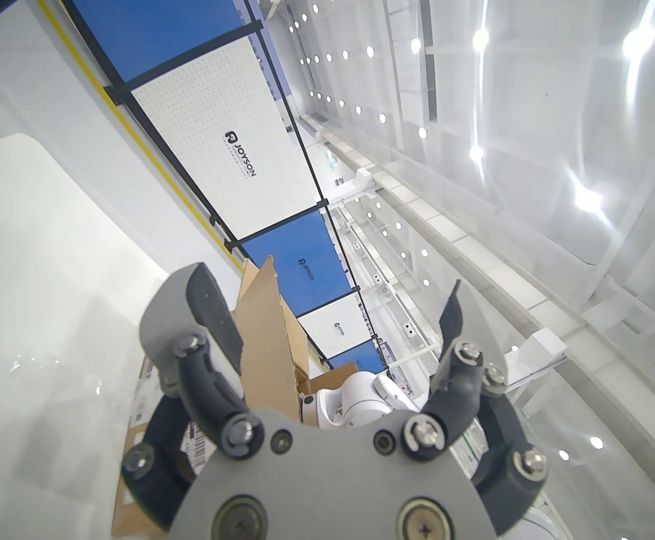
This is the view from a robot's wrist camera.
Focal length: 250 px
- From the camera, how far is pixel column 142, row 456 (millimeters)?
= 64
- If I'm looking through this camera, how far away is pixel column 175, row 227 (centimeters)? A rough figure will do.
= 184
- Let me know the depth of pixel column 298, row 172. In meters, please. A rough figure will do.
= 2.36
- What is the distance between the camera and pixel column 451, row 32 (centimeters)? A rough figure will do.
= 415
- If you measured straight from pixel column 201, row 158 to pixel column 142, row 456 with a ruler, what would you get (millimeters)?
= 2485
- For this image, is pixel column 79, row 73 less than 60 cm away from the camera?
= No.
